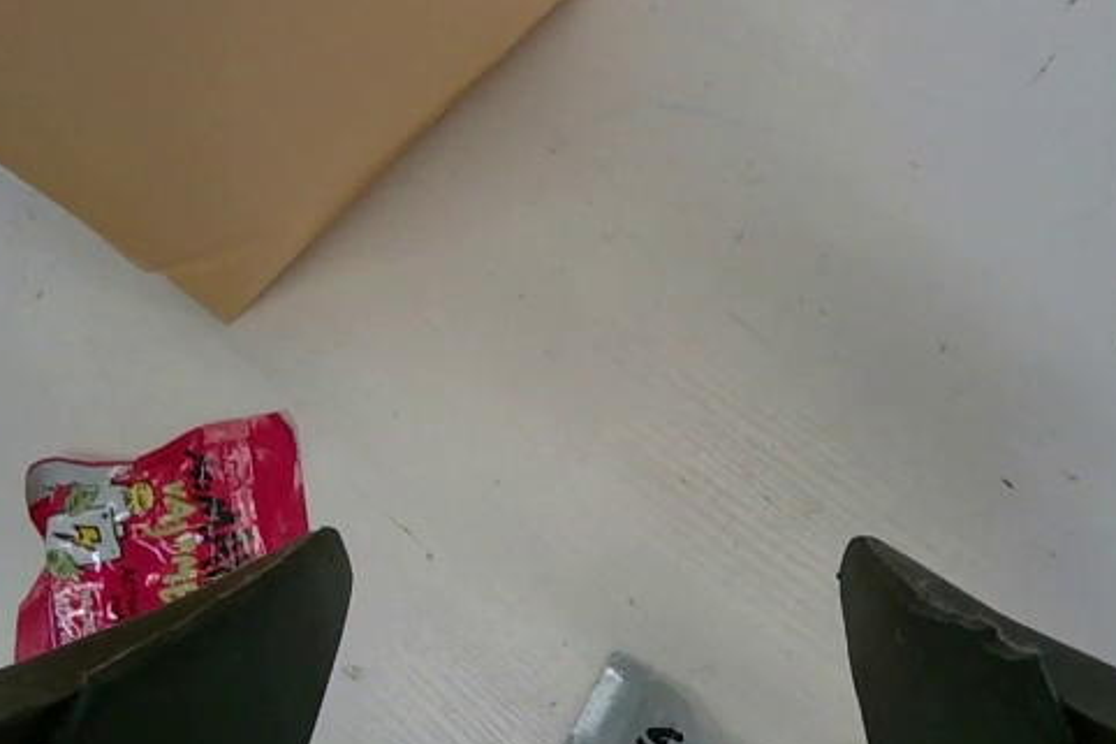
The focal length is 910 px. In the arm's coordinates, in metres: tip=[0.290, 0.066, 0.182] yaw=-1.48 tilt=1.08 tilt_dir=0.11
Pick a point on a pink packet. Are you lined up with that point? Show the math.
Pink packet: pixel (144, 529)
Going straight down, the gripper lands at: (637, 597)
Offset right in the picture ~ -0.173 m
Offset up in the picture ~ 0.022 m
Picture right, in the arm's axes = (cos(yaw), sin(yaw)) = (cos(-1.48), sin(-1.48)) = (0.091, -0.996)
Picture up, in the arm's axes = (-sin(yaw), cos(yaw)) = (0.996, 0.091)
Move = offset right * picture right + offset up * picture up = -0.173 * (0.091, -0.996) + 0.022 * (0.996, 0.091) = (0.006, 0.174) m
New position = tip + move = (0.290, 0.066) + (0.006, 0.174) = (0.296, 0.240) m
Length of the move = sqrt(0.006**2 + 0.174**2) = 0.174 m
Lined up (within 0.02 m)? 0.174 >= 0.02, so no
